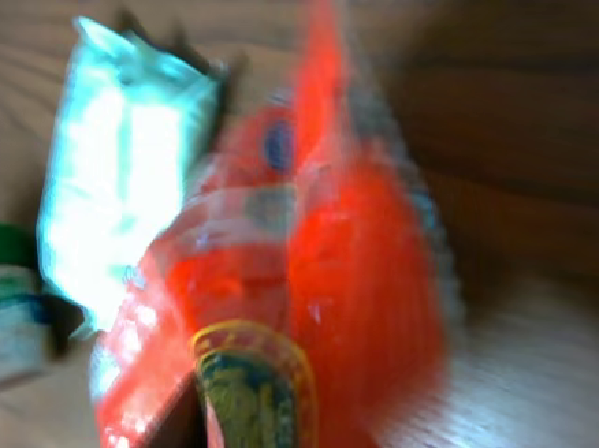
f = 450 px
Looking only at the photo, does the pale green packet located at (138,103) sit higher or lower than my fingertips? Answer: higher
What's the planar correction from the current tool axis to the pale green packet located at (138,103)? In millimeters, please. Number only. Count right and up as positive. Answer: [-41, 51]
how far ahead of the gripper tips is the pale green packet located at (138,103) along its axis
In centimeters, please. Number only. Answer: 9.8
